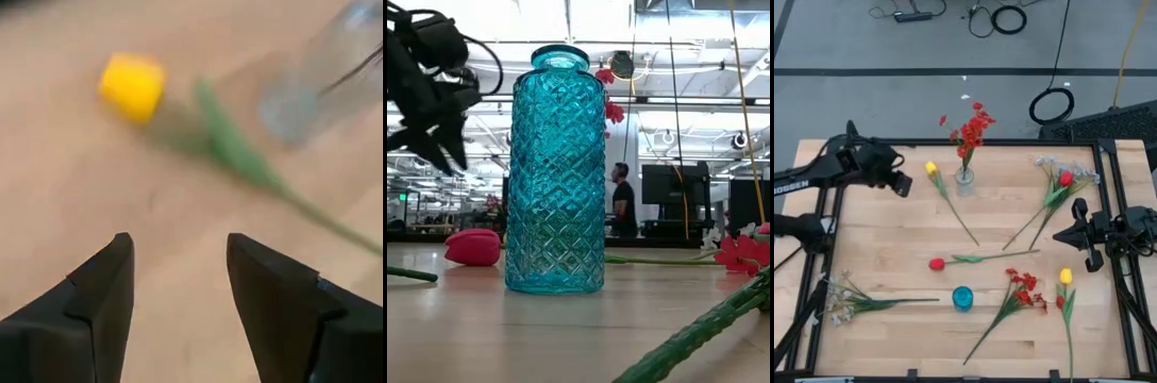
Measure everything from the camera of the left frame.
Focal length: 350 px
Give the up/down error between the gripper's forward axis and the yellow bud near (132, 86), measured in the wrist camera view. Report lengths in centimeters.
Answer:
up 4.5 centimetres
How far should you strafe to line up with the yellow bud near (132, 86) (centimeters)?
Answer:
left 2.1 centimetres
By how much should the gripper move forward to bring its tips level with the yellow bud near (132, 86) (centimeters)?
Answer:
13.8 centimetres
